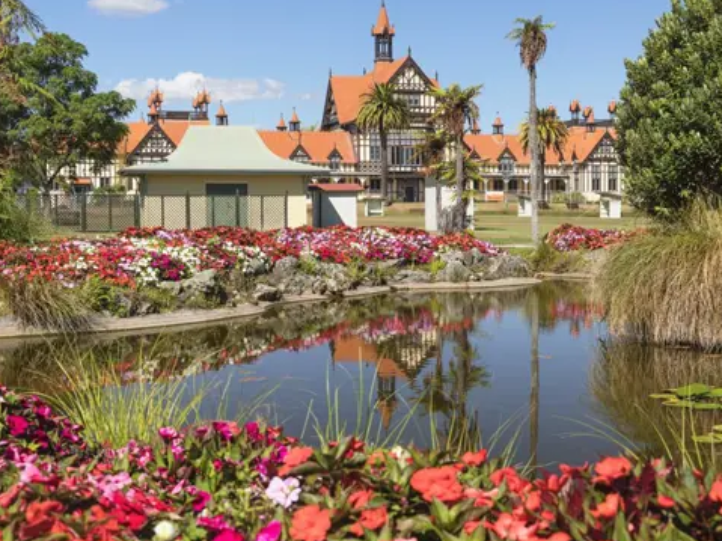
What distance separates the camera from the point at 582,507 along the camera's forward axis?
8.81 ft

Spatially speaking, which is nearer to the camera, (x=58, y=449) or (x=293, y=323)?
(x=58, y=449)

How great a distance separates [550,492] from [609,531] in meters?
0.43

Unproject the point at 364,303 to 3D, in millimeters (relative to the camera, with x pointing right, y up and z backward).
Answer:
(60, -622, -16711)

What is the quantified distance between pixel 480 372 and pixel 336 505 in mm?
6887

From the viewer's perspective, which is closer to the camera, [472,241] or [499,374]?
[499,374]

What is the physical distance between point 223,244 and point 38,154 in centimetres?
3866

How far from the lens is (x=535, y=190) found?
33.7m

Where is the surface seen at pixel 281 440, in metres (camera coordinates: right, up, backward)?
(-0.37, -0.80, -4.19)

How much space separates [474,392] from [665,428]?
6.73ft

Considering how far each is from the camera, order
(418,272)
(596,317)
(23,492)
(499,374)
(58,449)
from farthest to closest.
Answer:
(418,272)
(596,317)
(499,374)
(58,449)
(23,492)

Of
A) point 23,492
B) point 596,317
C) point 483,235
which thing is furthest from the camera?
point 483,235

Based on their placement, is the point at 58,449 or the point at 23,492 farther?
the point at 58,449

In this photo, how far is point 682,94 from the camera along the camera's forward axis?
39.7 ft

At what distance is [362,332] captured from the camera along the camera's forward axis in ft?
42.4

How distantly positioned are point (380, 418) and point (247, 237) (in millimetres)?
12889

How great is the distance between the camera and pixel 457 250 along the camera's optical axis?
21.4 metres

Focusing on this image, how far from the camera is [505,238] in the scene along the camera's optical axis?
33.9 meters

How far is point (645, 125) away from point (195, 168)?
2355 centimetres

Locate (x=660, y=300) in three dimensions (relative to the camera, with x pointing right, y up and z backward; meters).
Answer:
(3.62, -0.36, -10.64)

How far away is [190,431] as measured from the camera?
428 cm

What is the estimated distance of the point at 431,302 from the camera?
17.0 m

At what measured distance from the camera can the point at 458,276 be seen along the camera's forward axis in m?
20.1
